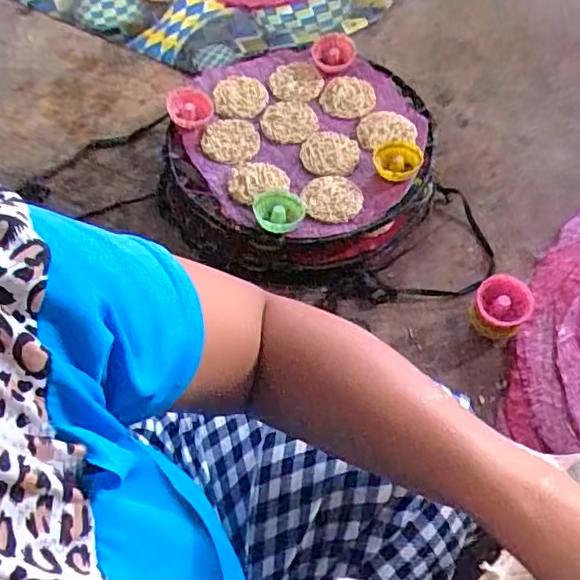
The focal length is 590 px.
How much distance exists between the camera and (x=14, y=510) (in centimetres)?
20.8

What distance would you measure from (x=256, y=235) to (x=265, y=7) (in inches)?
19.24

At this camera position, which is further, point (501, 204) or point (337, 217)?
point (501, 204)

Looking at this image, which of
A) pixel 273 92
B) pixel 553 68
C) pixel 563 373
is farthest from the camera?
pixel 553 68

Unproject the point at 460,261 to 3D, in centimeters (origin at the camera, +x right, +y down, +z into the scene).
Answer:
(22.7, -3.7, 78.7)

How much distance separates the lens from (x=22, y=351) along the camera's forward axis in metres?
0.215

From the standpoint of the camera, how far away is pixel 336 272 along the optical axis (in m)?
0.779

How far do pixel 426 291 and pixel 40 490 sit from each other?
61.4 cm

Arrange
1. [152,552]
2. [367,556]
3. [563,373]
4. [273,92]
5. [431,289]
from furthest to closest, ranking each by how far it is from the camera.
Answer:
[273,92], [431,289], [563,373], [367,556], [152,552]

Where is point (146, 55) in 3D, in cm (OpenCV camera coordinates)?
(-22.7, -37.1, 93.8)

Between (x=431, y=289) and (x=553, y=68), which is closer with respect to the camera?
(x=431, y=289)

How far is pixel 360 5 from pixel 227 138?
0.405 meters

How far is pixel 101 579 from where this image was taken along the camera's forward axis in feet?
0.762

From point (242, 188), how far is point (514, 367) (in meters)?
0.398

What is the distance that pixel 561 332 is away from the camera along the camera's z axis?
715 mm

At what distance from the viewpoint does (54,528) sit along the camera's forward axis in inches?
8.70

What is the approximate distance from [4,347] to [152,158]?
26.72 inches

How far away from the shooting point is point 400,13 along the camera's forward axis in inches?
41.17

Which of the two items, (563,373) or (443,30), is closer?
(563,373)

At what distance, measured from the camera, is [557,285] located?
75.9 cm

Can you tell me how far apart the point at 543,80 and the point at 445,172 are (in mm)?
241

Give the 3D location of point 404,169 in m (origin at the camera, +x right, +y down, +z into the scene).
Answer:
(0.148, -0.156, 0.764)

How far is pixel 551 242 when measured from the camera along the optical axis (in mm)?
796
